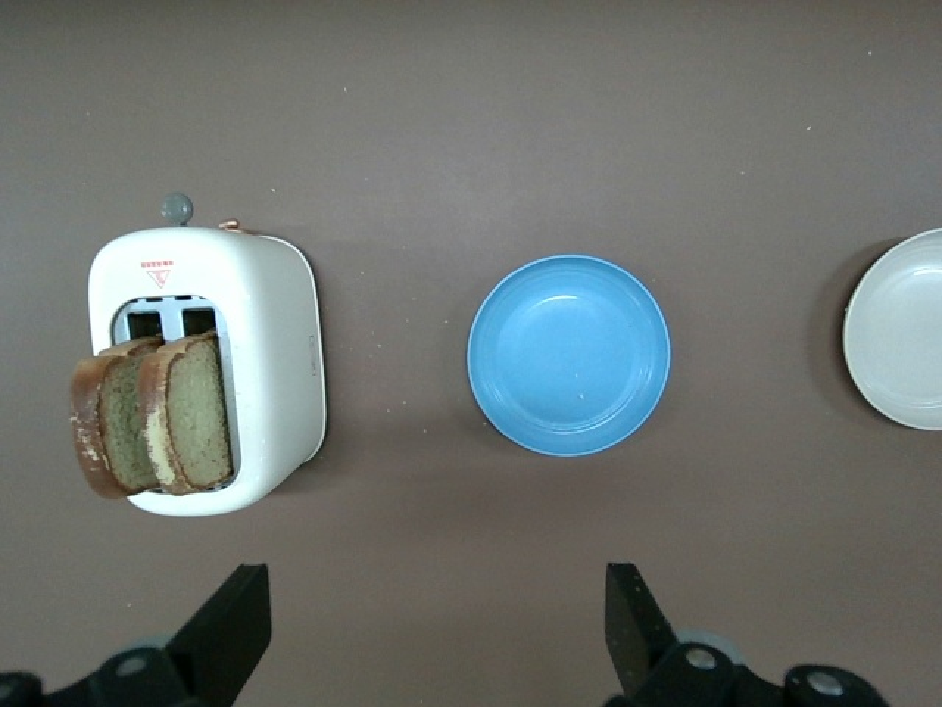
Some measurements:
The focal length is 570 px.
For the blue plate at 568,354 to get to the white toaster, it must be dragged across the image to the left.
In the camera's frame, moving the white toaster at 273,368 to where the beige plate at 905,332 is takes 0.587 meters to the right, 0.035 meters up and 0.109 meters forward.
